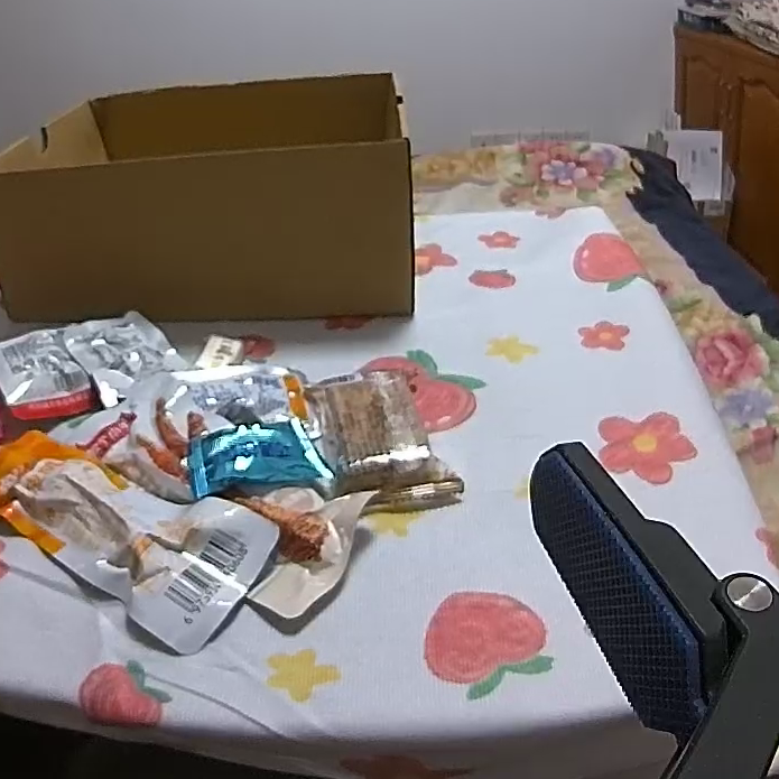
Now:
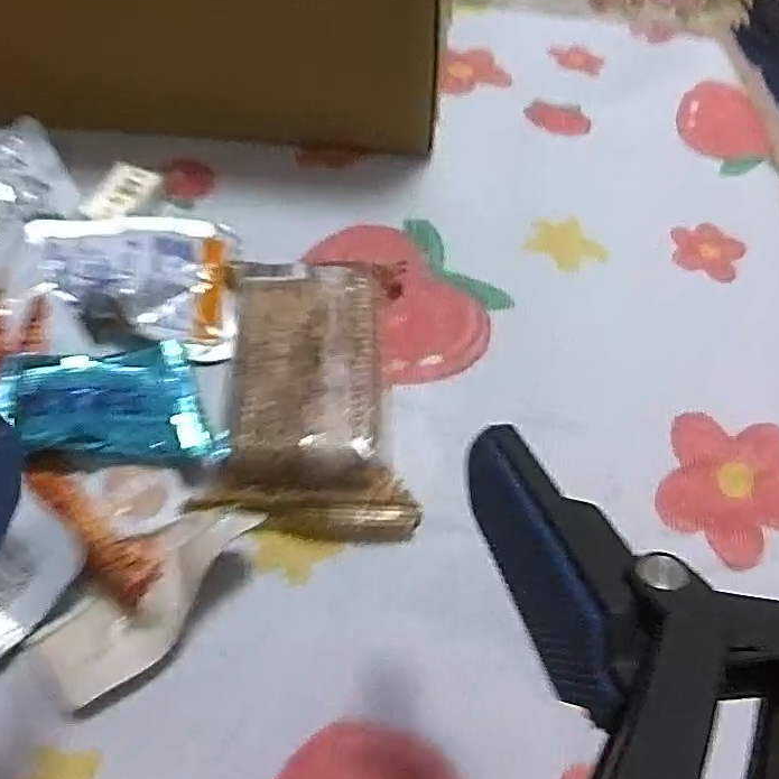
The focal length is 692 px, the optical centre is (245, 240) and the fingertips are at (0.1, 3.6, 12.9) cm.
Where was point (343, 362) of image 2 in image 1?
[400, 415]
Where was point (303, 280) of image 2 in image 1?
[361, 382]
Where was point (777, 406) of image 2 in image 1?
[664, 403]
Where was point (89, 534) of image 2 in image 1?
[278, 519]
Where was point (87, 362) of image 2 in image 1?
[249, 430]
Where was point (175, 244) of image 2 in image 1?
[267, 380]
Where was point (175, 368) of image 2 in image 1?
[300, 433]
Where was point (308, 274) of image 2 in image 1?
[363, 378]
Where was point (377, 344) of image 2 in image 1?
[414, 408]
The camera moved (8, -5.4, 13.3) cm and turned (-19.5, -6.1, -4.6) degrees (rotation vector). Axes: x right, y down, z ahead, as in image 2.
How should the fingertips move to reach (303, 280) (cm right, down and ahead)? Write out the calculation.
In image 1: (361, 382)
Lens distortion: small
With the camera's turn undone = (361, 382) rotated by (19.5, 6.1, 4.6) degrees = (434, 156)
Shift in x = 434 − 303 = 131 px
Pixels from centre = 434 − 245 = 189 px
Depth = (focal length × move right − pixels from centre × move ahead) / shift = (692 × 8 − 189 × 13.3) / 131 = (5536 − 2513.7) / 131 = 3022.3 / 131 = 23.1 cm
Right of the camera = (x − centre x) × depth / focal length = (303 − 245) × 23.1 / 692 = 1.9 cm
Down from the camera = (y − centre y) × depth / focal length = (280 − 240) × 23.1 / 692 = 1.3 cm
Offset = (right, down, depth) − fingertips = (1.9, 1.3, 23.1) − (0.1, 3.6, 12.9) = (1.8, -2.3, 10.2) cm
Between the fingers? no
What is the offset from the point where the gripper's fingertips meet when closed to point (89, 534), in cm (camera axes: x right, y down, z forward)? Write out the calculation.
In image 1: (278, 519)
Lens distortion: significant, but it mostly cancels in the depth
With the camera's turn undone = (278, 519) rotated by (19.5, 6.1, 4.6) degrees = (336, 275)
Shift in y = 275 − 534 = -259 px
Pixels from centre = 275 − 240 = 35 px
Depth = (focal length × move down − pixels from centre × move ahead) / shift = (692 × (-5.4) − 35 × 13.3) / (-259) = (-3736.8 − 465.5) / (-259) = -4202.3 / (-259) = 16.2 cm
Right of the camera ≈ -4.0 cm
Down from the camera ≈ 7.5 cm
Offset = (right, down, depth) − fingertips = (-4.0, 7.5, 16.2) − (0.1, 3.6, 12.9) = (-4.1, 3.9, 3.3) cm
Between the fingers? no
